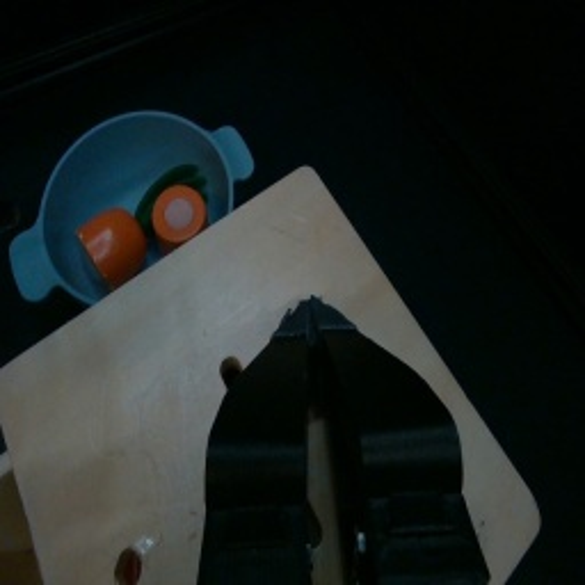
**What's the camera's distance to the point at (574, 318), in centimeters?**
It's 33.1 cm away.

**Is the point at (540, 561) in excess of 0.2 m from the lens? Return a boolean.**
true

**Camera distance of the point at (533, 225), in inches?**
About 13.9 in from the camera.

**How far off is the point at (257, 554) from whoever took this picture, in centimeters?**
It's roughly 6.5 cm from the lens.

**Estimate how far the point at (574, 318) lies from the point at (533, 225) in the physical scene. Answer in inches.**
roughly 3.0 in

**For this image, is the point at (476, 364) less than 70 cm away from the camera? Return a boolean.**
true

